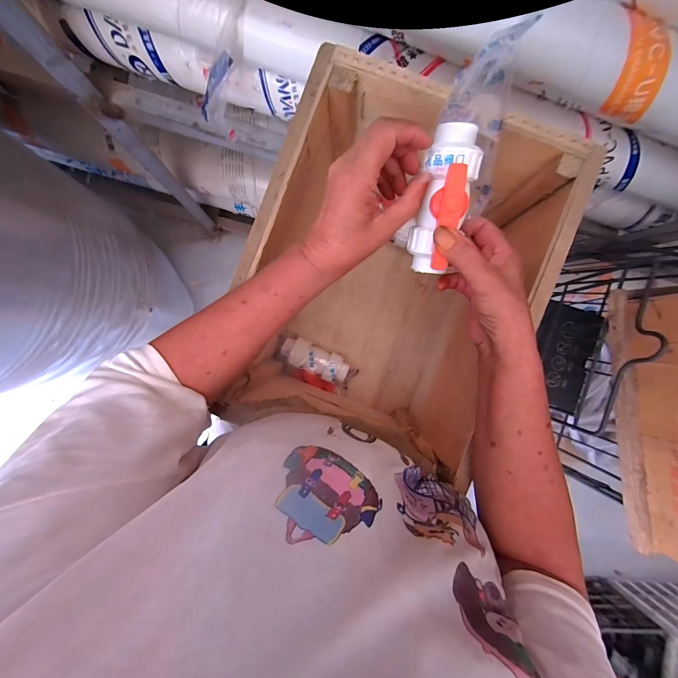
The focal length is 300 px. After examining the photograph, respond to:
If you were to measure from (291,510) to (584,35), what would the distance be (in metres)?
0.50

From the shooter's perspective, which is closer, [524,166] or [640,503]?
[524,166]

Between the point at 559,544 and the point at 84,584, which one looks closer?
the point at 84,584

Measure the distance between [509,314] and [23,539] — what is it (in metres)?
0.31

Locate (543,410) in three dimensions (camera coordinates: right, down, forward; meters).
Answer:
(0.175, 0.061, 0.257)

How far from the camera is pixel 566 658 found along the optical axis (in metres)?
0.19

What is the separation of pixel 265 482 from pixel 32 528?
103mm

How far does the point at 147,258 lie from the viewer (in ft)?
3.07

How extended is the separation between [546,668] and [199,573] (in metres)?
0.22

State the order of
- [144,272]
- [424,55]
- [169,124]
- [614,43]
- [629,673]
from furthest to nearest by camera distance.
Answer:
[629,673]
[144,272]
[169,124]
[424,55]
[614,43]

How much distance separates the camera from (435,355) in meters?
0.56

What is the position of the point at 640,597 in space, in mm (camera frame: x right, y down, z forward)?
(1638, 1403, 1631)

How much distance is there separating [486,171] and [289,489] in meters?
0.30

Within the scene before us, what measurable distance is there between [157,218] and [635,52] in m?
1.33

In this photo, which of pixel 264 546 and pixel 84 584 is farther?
pixel 264 546

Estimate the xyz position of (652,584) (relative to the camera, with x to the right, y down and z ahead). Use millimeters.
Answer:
(1772, 1384, 1697)

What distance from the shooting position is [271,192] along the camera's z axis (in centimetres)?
31.2

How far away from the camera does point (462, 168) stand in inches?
8.98

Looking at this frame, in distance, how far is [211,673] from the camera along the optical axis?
0.11 meters

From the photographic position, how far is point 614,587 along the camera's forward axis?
5.413ft

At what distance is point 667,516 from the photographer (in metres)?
0.43

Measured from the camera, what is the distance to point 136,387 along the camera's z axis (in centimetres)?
24.1

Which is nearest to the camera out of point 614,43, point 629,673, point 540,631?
point 540,631
